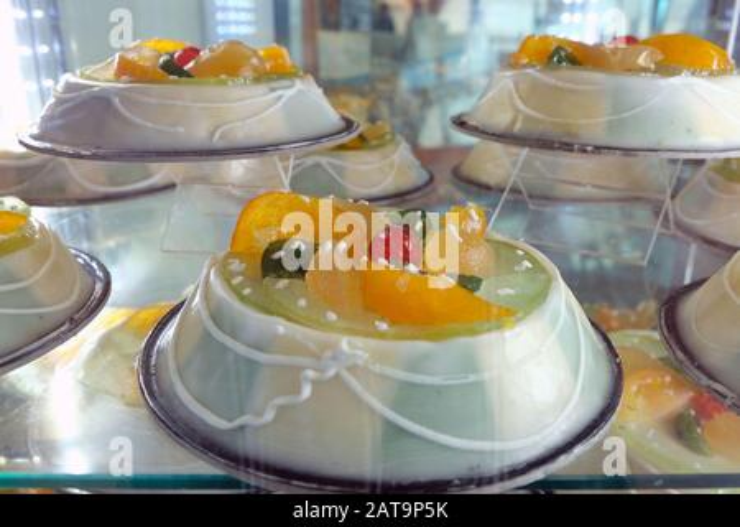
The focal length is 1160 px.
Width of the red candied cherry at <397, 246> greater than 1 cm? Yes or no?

yes

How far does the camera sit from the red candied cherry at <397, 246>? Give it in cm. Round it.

57 cm

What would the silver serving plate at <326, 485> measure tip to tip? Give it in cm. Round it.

20 cm

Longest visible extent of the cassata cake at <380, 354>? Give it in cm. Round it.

22 cm

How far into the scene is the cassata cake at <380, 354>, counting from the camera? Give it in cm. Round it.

54 cm

